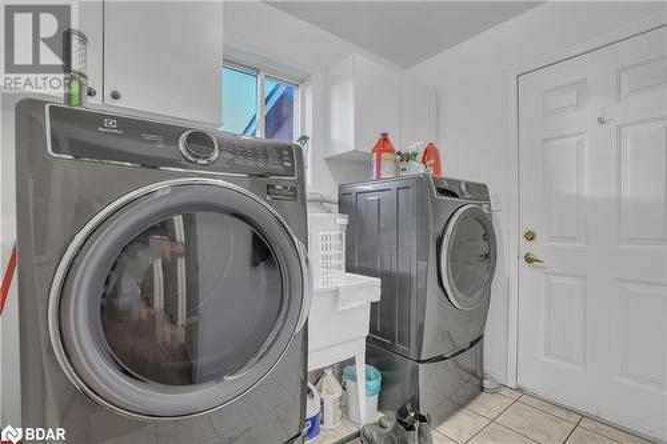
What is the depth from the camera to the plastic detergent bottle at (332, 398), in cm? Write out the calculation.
Opposite edges: (329, 367), (333, 428)
Actual span parallel to the image plane ≈ 30.6 cm
Span in pixels = √((333 - 329)² + (428 - 367)²) = 61 px
Focal length ≈ 310 px
Distance = focal length · actual span / span in pixels = 310 · 30.6 / 61 = 155.5 cm
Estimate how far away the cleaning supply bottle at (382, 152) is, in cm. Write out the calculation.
Opposite edges: (384, 132), (385, 177)
Actual span parallel to the image plane ≈ 29.9 cm
Span in pixels = √((385 - 384)² + (177 - 132)²) = 45 px
Distance = focal length · actual span / span in pixels = 310 · 29.9 / 45 = 206.0 cm
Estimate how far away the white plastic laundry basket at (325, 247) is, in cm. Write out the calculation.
Opposite edges: (327, 213), (327, 288)
Actual span parallel to the image plane ≈ 32.4 cm
Span in pixels = 288 - 213 = 75 px
Distance = focal length · actual span / span in pixels = 310 · 32.4 / 75 = 133.9 cm
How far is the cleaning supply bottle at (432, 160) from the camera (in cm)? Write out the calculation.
Opposite edges: (429, 142), (432, 174)
Actual span parallel to the image plane ≈ 23.0 cm
Span in pixels = √((432 - 429)² + (174 - 142)²) = 32 px
Distance = focal length · actual span / span in pixels = 310 · 23.0 / 32 = 222.8 cm
